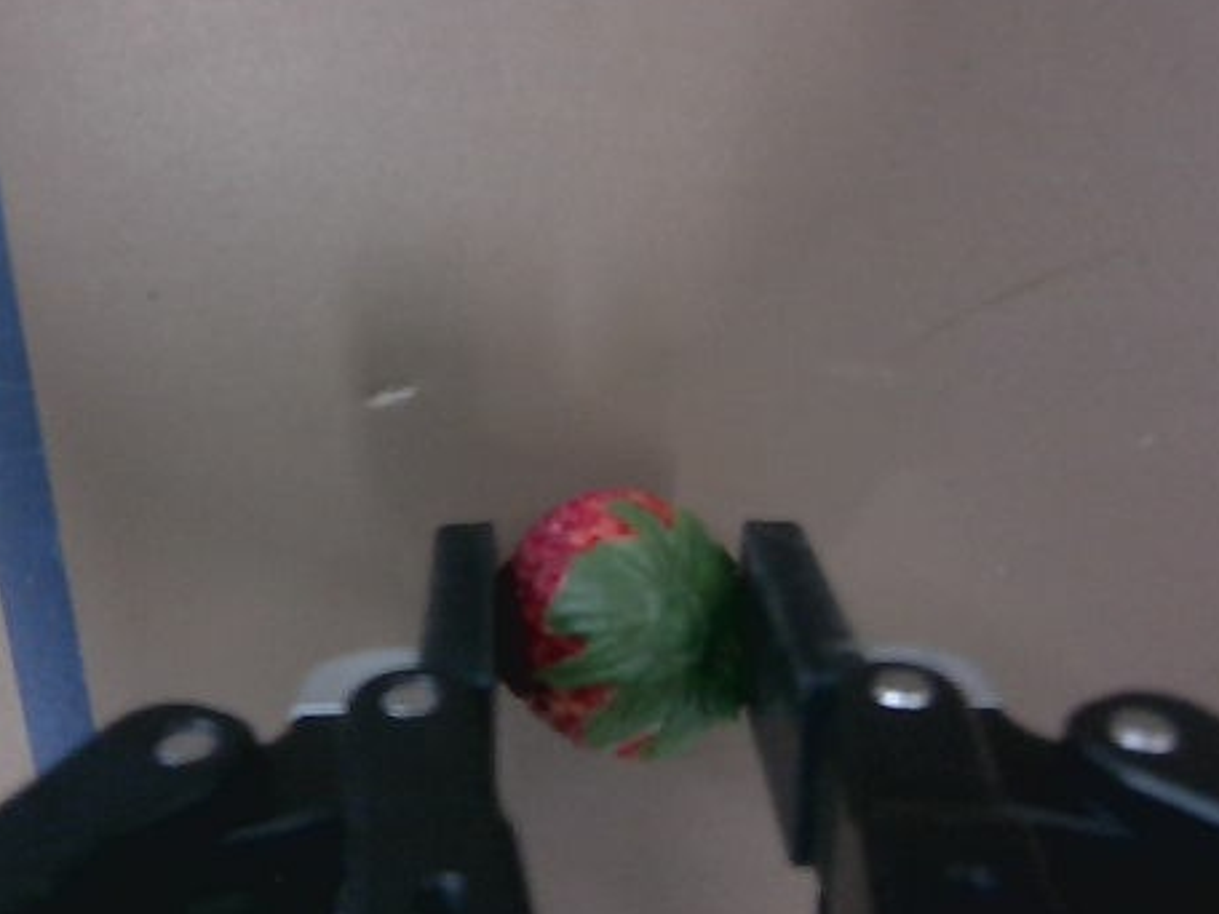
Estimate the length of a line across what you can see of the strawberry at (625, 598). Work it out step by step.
Physical size ~ 3.1 cm
Opposite edges: (625, 493), (625, 757)
Apparent size = 757 - 493 = 264 px
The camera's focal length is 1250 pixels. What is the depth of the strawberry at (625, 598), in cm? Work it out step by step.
Depth = focal length * physical size / apparent size = 1250 * 3.1 / 264 = 14.7 cm
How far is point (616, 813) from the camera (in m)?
0.179
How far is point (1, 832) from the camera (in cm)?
9.4
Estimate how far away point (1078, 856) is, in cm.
9.9
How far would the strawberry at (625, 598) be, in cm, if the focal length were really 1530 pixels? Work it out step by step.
Depth = focal length * physical size / apparent size = 1530 * 3.1 / 264 = 18.0 cm
